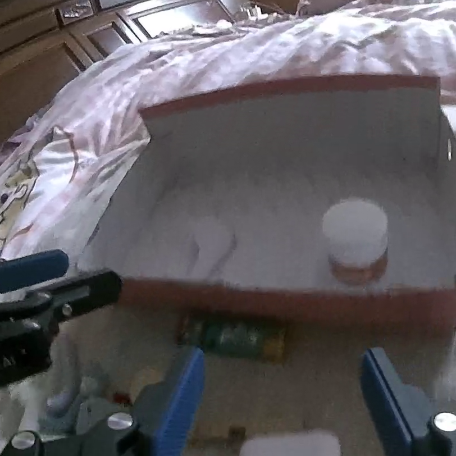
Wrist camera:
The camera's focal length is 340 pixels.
Q: Is the green tube more than 0.04 m wide from edge to edge? Write 1 for yes and 0 for no.
A: 0
Q: Measured against the dark wooden headboard at column 70, row 23, does the white cap at column 356, row 242 sit left or right in the frame?
A: right
Q: in this photo, which way does the dark wooden headboard at column 70, row 23 have to slide to end up at the white roll: right or left?
A: right
Q: Imagine someone sliding the green tube over to the dark wooden headboard at column 70, row 23. Right or left, in the image?
A: left
Q: What depth direction, closer to the camera or farther from it, takes the dark wooden headboard at column 70, row 23 to the white roll?
A: closer
Q: with the dark wooden headboard at column 70, row 23 as reference, is the white roll up or down in the image
A: down
